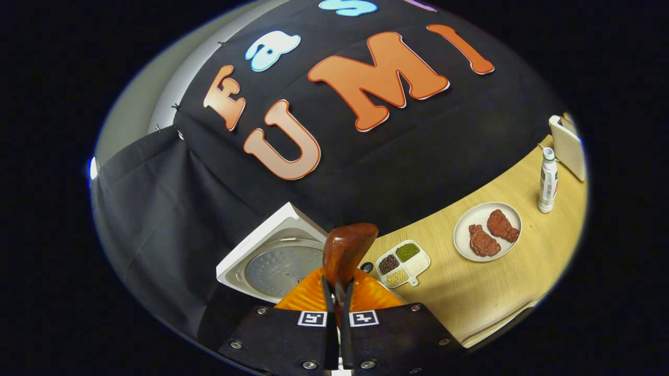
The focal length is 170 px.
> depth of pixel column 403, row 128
Approximately 0.454 m.
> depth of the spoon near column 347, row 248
Approximately 0.094 m.
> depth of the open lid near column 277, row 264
Approximately 0.251 m.
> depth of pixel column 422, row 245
Approximately 0.461 m.
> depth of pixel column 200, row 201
Approximately 0.696 m.
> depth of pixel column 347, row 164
Approximately 0.576 m.
